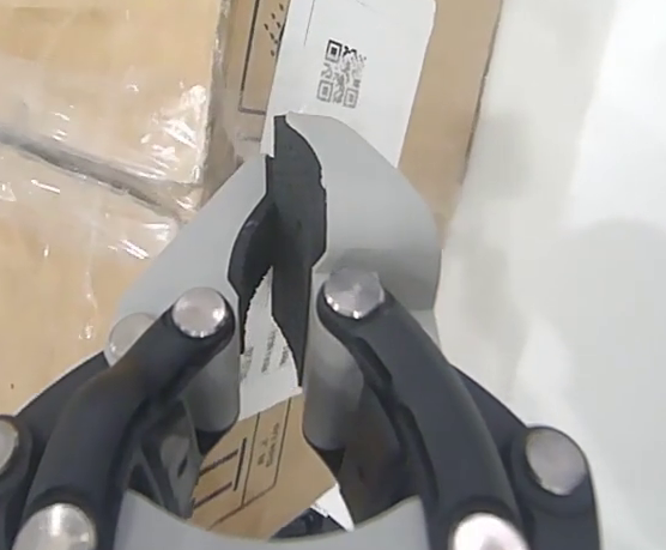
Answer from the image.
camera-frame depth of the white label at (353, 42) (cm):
15
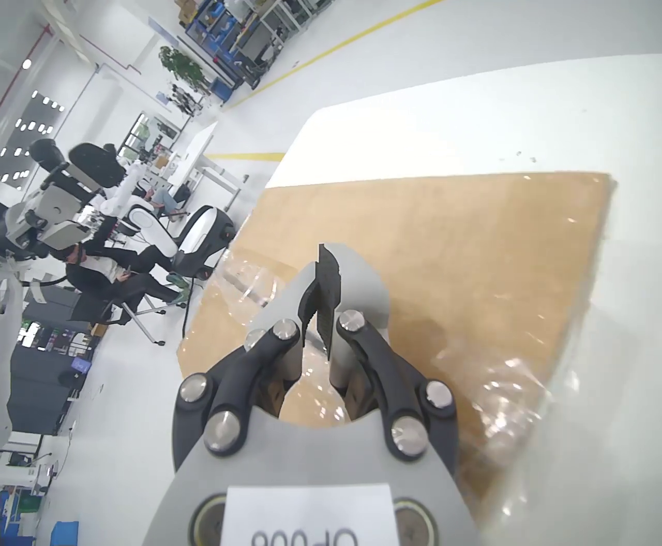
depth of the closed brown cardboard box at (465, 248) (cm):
12
